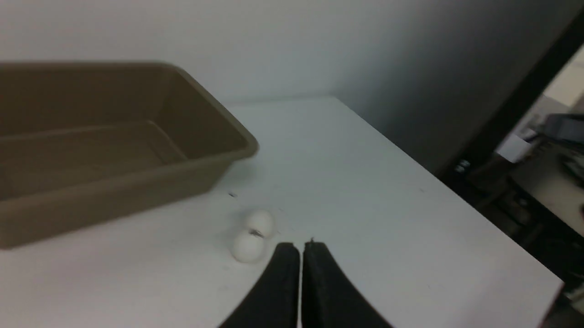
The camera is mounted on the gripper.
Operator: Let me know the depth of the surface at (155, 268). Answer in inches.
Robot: 17.3in
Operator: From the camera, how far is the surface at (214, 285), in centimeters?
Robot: 44.8cm
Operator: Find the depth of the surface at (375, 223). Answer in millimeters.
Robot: 650mm
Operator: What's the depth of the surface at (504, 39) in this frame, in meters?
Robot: 1.278m
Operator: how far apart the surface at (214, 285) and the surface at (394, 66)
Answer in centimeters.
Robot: 76.0cm
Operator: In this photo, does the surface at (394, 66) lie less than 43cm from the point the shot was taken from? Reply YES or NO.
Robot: NO
